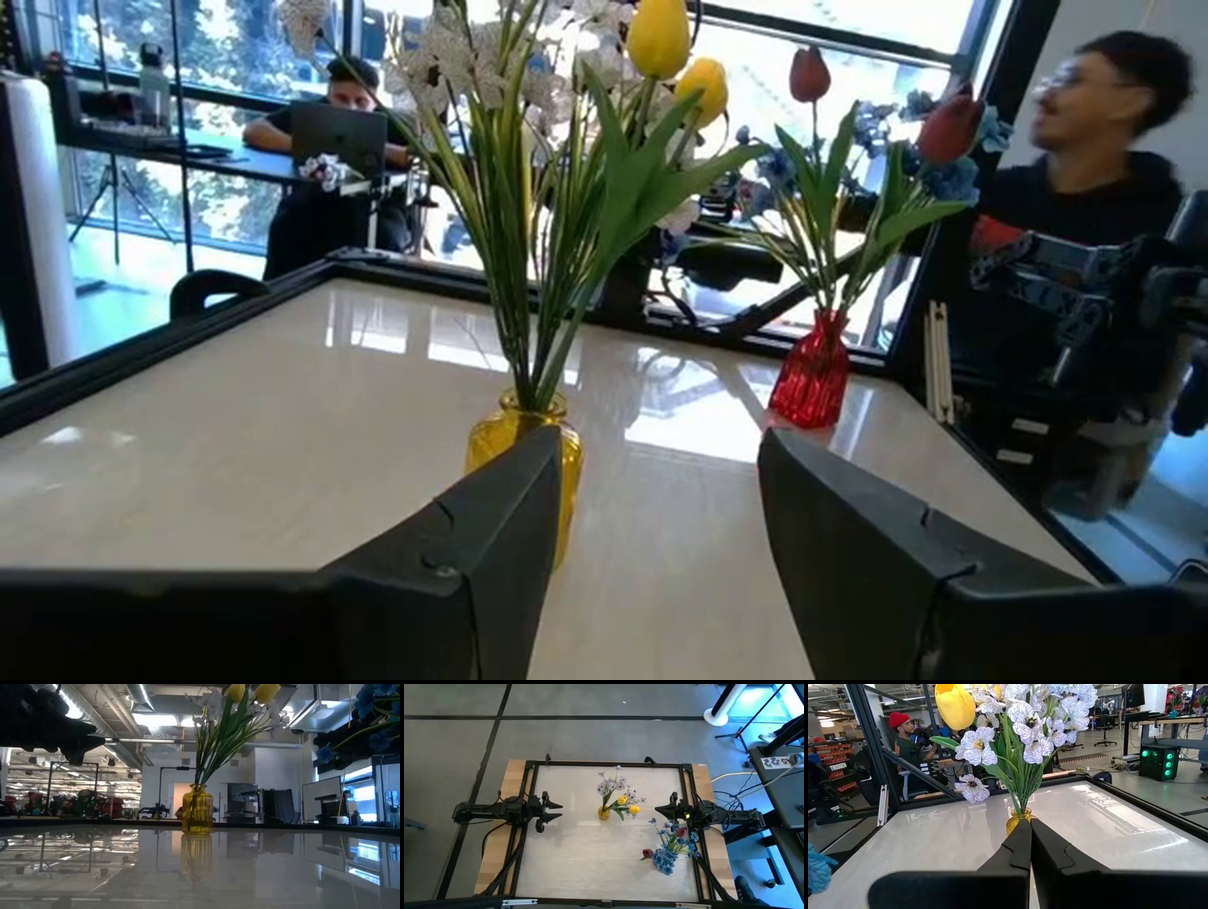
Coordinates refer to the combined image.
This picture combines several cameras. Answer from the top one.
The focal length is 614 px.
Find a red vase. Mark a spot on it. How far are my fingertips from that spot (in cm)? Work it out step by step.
Where the fingertips would meet: pixel (665, 455), depth: about 11.0 cm
Red vase: pixel (814, 370), depth: about 60.3 cm
Ahead = object depth - fingertip depth = 60.3 - 11.0 = 49.3 cm
Right of the fingertips: about 19.3 cm
Down from the fingertips: about 0.4 cm
Total distance = sqrt(ahead^2 + right^2 + down^2) = sqrt(49.3^2 + 19.3^2 + 0.4^2) = 52.9 cm
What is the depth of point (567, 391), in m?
0.603
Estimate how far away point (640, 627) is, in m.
0.329
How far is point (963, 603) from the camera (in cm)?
5.5
